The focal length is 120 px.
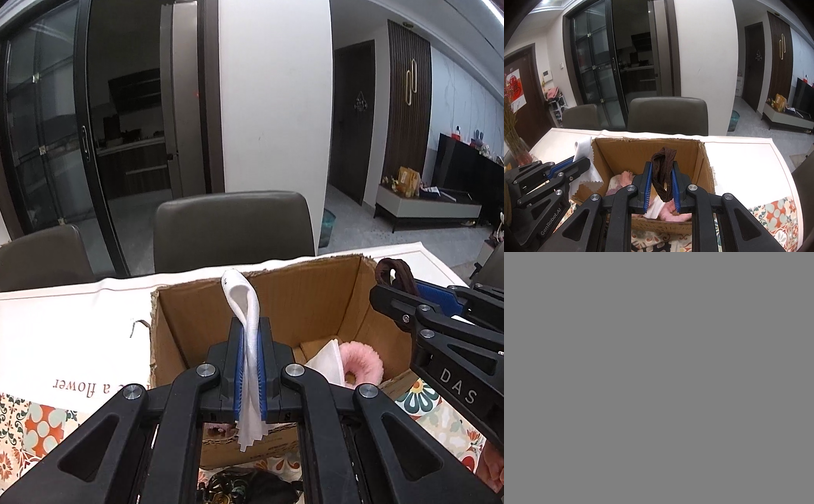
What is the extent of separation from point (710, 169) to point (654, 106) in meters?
0.422

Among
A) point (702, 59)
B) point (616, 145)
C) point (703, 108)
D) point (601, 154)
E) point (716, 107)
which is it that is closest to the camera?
point (616, 145)

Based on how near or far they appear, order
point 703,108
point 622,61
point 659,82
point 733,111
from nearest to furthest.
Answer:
point 703,108 < point 659,82 < point 733,111 < point 622,61

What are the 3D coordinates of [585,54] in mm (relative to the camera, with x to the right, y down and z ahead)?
(-1013, -1070, 1109)

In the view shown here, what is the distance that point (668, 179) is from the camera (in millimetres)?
102

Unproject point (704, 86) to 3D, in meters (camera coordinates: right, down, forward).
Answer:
(0.435, -0.468, 1.075)

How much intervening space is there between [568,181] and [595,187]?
0.051 m

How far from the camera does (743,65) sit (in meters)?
2.241

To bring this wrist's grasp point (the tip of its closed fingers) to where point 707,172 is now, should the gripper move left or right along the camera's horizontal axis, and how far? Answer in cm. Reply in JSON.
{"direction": "right", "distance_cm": 6.7}

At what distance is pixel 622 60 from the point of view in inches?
115.96

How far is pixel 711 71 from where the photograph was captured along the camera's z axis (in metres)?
0.964

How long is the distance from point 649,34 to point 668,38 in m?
2.238

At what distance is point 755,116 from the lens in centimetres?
189.4

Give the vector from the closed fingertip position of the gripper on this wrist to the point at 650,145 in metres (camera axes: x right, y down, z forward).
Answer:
(-0.021, -0.014, 0.098)

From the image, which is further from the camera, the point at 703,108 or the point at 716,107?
the point at 716,107

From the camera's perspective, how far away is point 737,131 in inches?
61.41

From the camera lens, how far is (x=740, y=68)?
2421mm

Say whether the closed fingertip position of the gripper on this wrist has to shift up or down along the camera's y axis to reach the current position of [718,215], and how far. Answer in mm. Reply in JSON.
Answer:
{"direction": "down", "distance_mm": 19}

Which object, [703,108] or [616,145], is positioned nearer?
[616,145]

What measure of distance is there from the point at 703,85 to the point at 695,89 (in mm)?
86

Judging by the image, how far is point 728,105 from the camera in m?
1.126

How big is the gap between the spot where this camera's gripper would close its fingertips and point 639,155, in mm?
127

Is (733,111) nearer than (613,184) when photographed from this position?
No

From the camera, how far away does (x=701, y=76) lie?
40.14 inches

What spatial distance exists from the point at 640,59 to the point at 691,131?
3.306 m

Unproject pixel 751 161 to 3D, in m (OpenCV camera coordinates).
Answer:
(0.311, 0.096, 0.314)

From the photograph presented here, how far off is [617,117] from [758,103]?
2.781m
